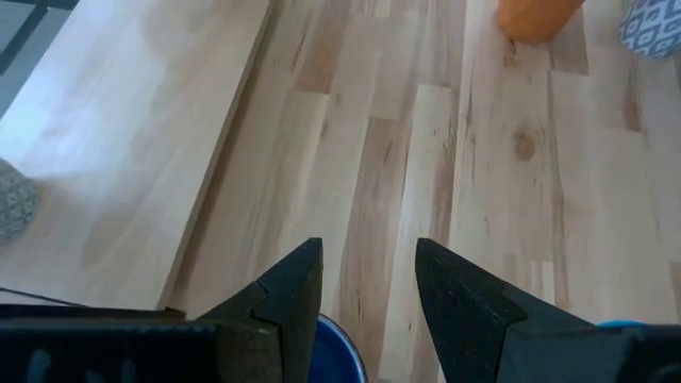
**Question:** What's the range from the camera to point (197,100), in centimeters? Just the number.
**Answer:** 30.1

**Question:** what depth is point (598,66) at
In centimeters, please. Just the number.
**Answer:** 36.5

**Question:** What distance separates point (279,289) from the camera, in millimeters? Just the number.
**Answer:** 70

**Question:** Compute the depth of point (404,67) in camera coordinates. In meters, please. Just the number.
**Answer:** 0.369

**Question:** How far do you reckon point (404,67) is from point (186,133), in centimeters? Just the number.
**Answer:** 23.0

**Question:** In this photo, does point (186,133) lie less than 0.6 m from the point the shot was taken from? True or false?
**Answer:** true

